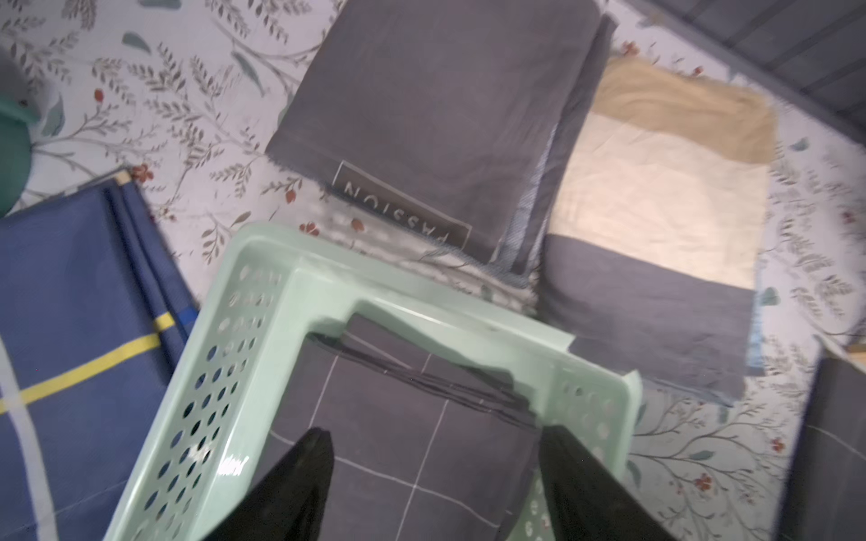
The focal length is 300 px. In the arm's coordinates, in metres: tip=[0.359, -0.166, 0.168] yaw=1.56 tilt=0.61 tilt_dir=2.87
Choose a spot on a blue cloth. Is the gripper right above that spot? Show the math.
Blue cloth: pixel (79, 304)
Going straight down, the gripper lands at: (400, 360)
Offset right in the image ≈ -0.217 m
Offset up in the image ≈ 0.042 m
Image right, in the arm's axes = (cos(yaw), sin(yaw)) = (cos(1.56), sin(1.56)) = (0.011, 1.000)
Image up, in the arm's axes = (-sin(yaw), cos(yaw)) = (-1.000, 0.011)
Move = offset right × image right + offset up × image up = -0.217 × (0.011, 1.000) + 0.042 × (-1.000, 0.011) = (-0.044, -0.217) m
Goal = tip + move = (0.359, -0.166) + (-0.044, -0.217) = (0.315, -0.383) m
Length of the move = √((-0.044)² + (-0.217)²) = 0.221 m
Lined up (within 0.02 m)? 0.221 ≥ 0.02, so no
